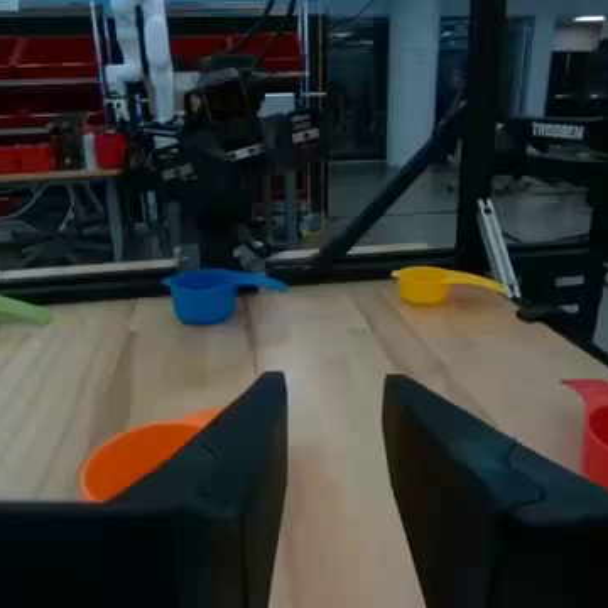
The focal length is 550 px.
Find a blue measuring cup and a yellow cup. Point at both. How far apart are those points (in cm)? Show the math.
Blue measuring cup: at (203, 287), depth ≈ 66.6 cm
Yellow cup: at (424, 281), depth ≈ 71.4 cm
Gap in the image plane ≈ 28.1 cm
Depth gap = 71.4 - 66.6 = 4.8 cm
Straight-line distance = sqrt(gap in the image plane^2 + depth gap^2) = sqrt(28.1^2 + 4.8^2) = 28.5 cm
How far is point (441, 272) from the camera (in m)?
0.707
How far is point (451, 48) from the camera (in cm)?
503.8
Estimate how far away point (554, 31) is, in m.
5.063
